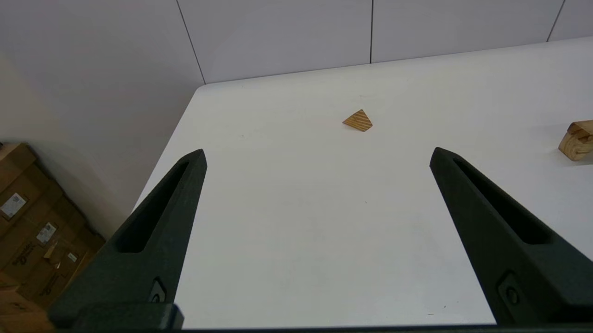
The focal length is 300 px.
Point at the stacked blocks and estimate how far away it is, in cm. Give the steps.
Location: (576, 139)
Endpoints: (575, 121), (575, 161)
Apparent size = 161 − 121 = 40 px
Real size ≈ 5.1 cm
Depth = focal length × real size ÷ apparent size = 300 × 5.1 ÷ 40 = 38.2 cm
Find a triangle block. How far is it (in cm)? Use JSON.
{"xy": [358, 120], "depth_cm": 52.0}
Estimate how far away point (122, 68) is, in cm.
69.8
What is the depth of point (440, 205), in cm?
36.1
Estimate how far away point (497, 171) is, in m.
0.39
